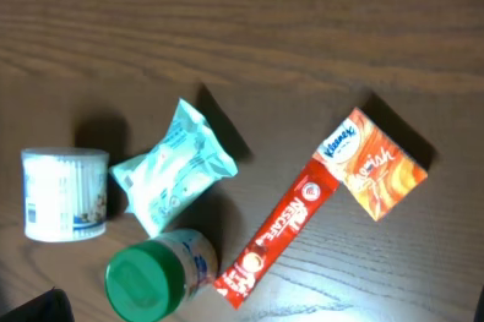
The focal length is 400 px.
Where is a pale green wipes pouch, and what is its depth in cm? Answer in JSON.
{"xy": [163, 178], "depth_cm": 36.6}
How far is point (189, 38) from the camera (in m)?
0.380
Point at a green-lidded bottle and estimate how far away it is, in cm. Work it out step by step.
Pixel: (157, 272)
Edges: (112, 303), (209, 241)
Apparent span = sqrt((209 - 112)^2 + (303 - 241)^2) = 115 px
True span: about 9.7 cm
Depth = focal length * true span / apparent span = 400 * 9.7 / 115 = 33.7 cm
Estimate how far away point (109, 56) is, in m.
0.418
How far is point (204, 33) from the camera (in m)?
0.374
